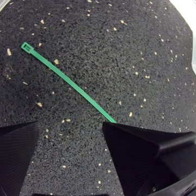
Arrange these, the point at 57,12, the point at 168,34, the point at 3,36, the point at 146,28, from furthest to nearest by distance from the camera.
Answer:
the point at 168,34
the point at 146,28
the point at 57,12
the point at 3,36

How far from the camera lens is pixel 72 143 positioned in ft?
0.488

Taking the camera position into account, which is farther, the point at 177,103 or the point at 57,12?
the point at 177,103

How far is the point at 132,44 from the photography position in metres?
0.168

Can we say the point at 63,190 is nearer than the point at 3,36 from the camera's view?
No

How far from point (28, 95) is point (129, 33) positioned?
0.539 ft

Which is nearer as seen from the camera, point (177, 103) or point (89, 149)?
point (89, 149)

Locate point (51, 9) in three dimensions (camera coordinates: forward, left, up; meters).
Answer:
(0.123, 0.054, 0.116)

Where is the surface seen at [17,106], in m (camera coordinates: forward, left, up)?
(0.121, 0.092, -0.011)

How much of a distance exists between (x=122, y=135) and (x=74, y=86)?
0.088m

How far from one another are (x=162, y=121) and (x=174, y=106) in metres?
0.041

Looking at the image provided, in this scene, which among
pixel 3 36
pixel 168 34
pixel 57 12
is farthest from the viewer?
pixel 168 34

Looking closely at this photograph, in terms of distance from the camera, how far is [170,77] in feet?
0.668

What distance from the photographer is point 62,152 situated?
14.6 centimetres

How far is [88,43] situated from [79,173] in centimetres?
18.0

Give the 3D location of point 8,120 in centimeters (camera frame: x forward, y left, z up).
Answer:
(11.8, 10.5, -2.9)

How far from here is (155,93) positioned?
0.191 meters

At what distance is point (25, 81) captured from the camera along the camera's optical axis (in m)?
0.122

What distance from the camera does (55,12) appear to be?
0.125 meters

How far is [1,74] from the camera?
0.361 feet

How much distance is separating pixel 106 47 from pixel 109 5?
74 mm

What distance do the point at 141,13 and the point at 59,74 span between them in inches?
7.04

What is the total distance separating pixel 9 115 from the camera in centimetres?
11.8
